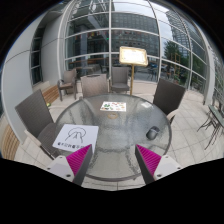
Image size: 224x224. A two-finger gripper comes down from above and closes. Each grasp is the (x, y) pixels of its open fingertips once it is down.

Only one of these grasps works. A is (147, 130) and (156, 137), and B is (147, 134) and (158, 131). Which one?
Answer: A

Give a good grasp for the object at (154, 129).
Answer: [[148, 129], [158, 136]]

